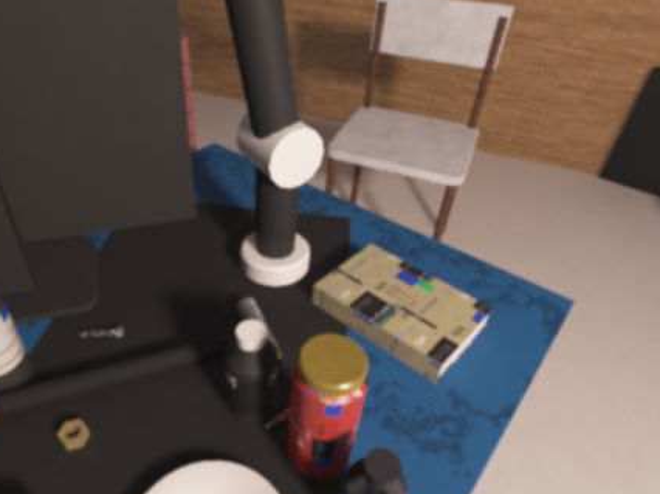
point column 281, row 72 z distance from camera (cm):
55
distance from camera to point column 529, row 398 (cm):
149
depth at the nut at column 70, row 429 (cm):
50
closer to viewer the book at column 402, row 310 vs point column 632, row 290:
book at column 402, row 310
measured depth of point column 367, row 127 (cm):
177
